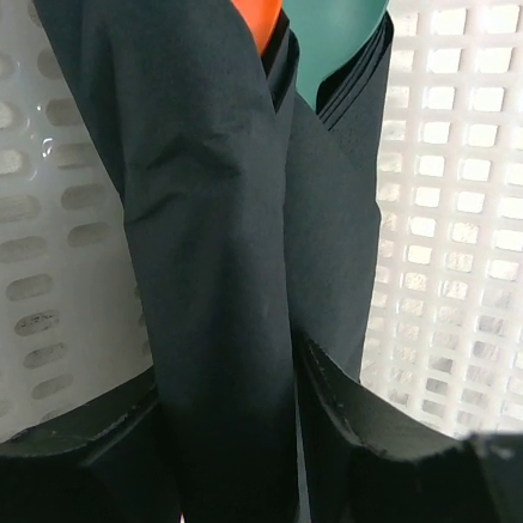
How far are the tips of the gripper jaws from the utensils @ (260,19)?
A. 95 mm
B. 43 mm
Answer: A. 95 mm
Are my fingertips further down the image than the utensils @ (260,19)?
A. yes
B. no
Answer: A. yes
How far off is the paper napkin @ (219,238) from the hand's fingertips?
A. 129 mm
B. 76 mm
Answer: B. 76 mm
